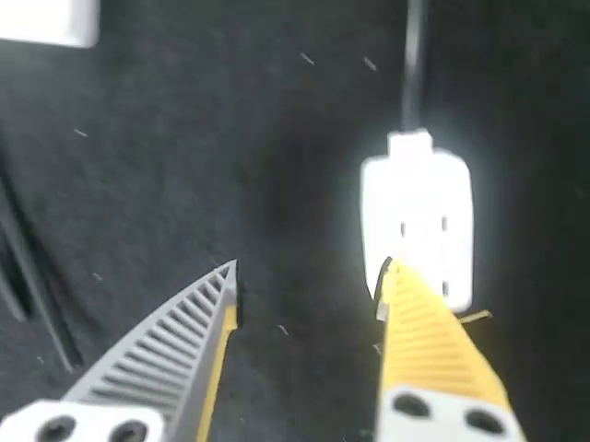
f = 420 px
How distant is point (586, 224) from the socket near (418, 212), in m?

0.066

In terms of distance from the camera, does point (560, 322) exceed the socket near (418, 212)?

yes

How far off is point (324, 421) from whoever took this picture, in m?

0.168

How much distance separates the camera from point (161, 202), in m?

0.140

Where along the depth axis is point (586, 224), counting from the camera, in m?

0.144

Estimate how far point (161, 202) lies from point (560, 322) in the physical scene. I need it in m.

0.151

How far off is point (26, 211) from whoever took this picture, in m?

0.141

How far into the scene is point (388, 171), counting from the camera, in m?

0.124

